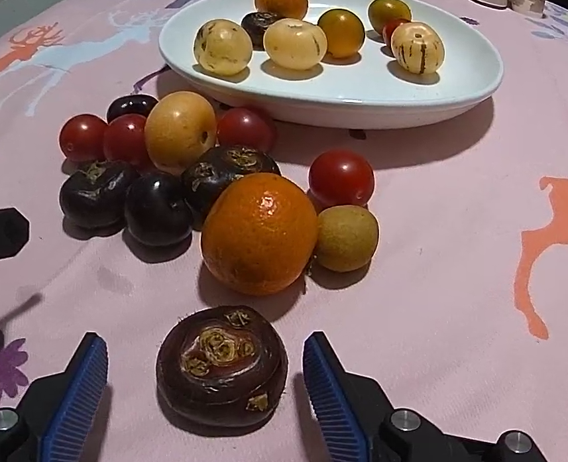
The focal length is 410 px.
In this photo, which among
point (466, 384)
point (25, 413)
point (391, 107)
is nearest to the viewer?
point (25, 413)

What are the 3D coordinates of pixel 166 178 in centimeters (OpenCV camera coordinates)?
(-5.0, -2.3, 16.8)

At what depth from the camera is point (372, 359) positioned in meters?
0.139

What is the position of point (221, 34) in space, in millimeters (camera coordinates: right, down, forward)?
(-37, -128, 241)

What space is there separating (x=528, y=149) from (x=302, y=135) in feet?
0.505

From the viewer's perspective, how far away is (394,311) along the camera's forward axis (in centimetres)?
15.4

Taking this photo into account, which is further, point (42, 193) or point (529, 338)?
point (42, 193)

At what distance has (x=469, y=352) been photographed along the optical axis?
140 millimetres

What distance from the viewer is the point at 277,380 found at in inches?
4.76

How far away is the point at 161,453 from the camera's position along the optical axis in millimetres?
111

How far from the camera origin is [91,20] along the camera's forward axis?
41.1 centimetres

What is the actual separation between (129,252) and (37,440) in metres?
0.116

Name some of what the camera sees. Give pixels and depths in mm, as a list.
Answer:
- pink counter [437,316]: 152 mm
- yellow-orange fruit [179,132]: 185 mm

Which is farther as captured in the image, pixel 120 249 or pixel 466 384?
pixel 120 249

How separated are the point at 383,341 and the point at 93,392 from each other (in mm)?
101

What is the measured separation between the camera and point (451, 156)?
22.4 cm

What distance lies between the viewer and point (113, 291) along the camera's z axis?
0.157 meters

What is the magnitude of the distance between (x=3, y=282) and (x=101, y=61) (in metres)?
0.249
